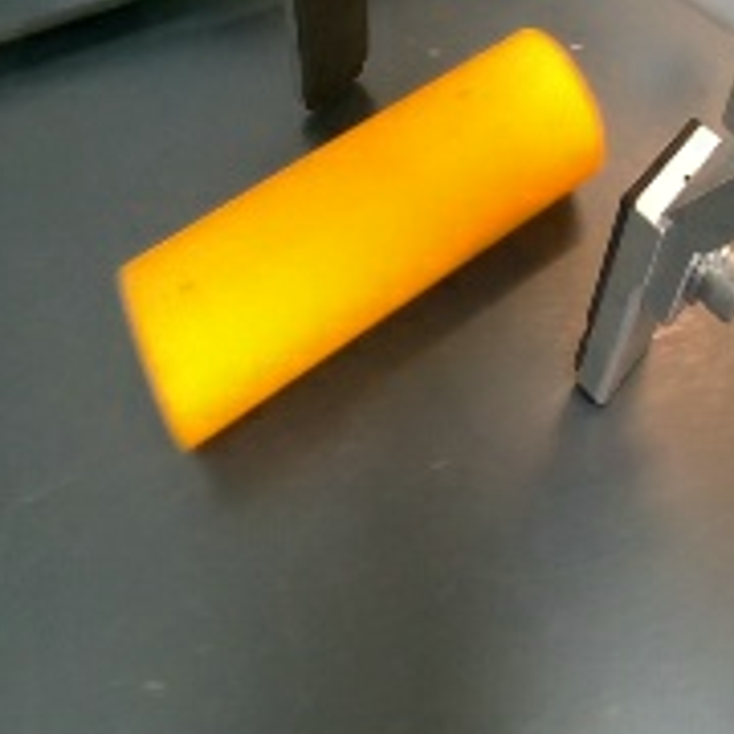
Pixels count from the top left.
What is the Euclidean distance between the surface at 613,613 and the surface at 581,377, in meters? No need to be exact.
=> 0.03 m
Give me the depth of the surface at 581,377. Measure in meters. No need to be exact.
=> 0.13 m
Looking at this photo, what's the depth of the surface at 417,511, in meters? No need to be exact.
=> 0.12 m
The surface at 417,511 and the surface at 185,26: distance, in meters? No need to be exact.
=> 0.13 m
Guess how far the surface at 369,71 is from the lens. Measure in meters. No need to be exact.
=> 0.17 m
